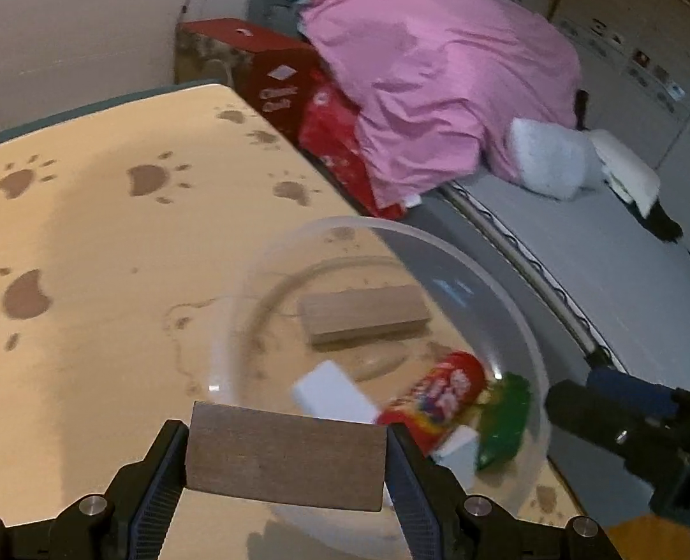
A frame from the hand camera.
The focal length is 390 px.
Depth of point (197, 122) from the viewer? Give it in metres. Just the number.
0.369
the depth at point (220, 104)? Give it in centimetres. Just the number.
40.4
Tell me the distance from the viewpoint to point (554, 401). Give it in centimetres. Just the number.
13.9
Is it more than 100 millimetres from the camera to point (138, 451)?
Yes
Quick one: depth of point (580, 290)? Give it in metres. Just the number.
0.971
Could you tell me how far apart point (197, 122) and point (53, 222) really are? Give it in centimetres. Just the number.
18.8
